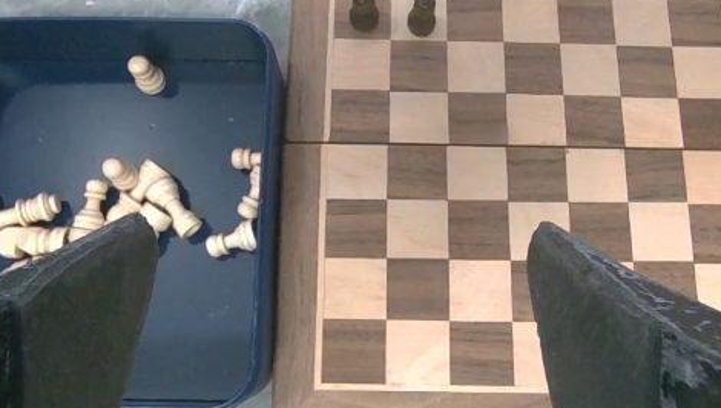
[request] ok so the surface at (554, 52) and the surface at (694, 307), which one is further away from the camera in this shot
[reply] surface at (554, 52)
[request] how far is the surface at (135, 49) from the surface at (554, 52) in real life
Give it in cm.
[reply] 23
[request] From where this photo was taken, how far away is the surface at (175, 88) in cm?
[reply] 37
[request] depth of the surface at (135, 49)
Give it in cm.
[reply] 36
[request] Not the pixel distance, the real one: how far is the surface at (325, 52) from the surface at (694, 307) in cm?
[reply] 28
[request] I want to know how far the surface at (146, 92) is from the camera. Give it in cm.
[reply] 37
